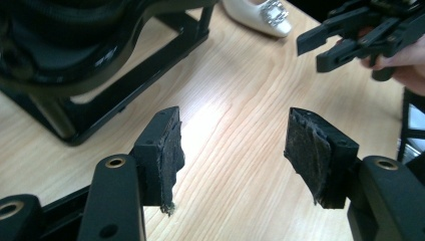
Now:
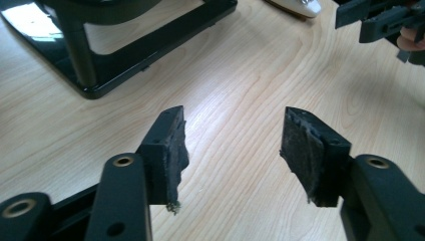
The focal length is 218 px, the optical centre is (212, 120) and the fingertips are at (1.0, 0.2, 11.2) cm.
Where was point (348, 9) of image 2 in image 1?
[306, 39]
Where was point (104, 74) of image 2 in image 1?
[83, 123]
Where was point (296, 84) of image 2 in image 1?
[267, 107]
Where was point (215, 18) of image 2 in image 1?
[188, 50]
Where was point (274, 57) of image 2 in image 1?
[245, 83]
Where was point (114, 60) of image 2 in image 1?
[92, 107]
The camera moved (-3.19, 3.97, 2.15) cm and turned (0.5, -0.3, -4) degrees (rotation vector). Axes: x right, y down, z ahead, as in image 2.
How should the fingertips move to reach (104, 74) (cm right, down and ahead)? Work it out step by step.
In image 1: (83, 123)
Lens distortion: small
Without the rotation = (83, 123) rotated by (-0.5, 0.3, 4) degrees = (85, 116)
Parallax in y = 116 - 74 = 42 px
Pixels from centre = 116 - 120 = -4 px
Depth = (focal length * move down - pixels from centre * move ahead) / parallax = (218 * 3.97 - (-4) * 2.15) / 42 = (865.46 - (-8.6)) / 42 = 874.06 / 42 = 20.8 cm
Right of the camera = (x - centre x) * depth / focal length = (104 - 212) * 20.8 / 218 = -10.3 cm
Down from the camera = (y - centre y) * depth / focal length = (74 - 120) * 20.8 / 218 = -4.4 cm
From the fingertips = (right, down, depth) - fingertips = (-10.3, -4.4, 20.8) - (1.0, 0.2, 11.2) = (-11.3, -4.6, 9.6) cm
Between the fingers? no
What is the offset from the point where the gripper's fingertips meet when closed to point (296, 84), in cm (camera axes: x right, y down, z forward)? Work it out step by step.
In image 1: (267, 107)
Lens distortion: small
Without the rotation = (267, 107) rotated by (-0.5, 0.3, 4) degrees = (269, 113)
Parallax in y = 113 - 84 = 29 px
Pixels from centre = 113 - 120 = -7 px
Depth = (focal length * move down - pixels from centre * move ahead) / parallax = (218 * 3.97 - (-7) * 2.15) / 29 = (865.46 - (-15.05)) / 29 = 880.51 / 29 = 30.4 cm
Right of the camera = (x - centre x) * depth / focal length = (296 - 212) * 30.4 / 218 = 11.7 cm
Down from the camera = (y - centre y) * depth / focal length = (84 - 120) * 30.4 / 218 = -5.0 cm
From the fingertips = (right, down, depth) - fingertips = (11.7, -5.0, 30.4) - (1.0, 0.2, 11.2) = (10.7, -5.2, 19.2) cm
Between the fingers? no
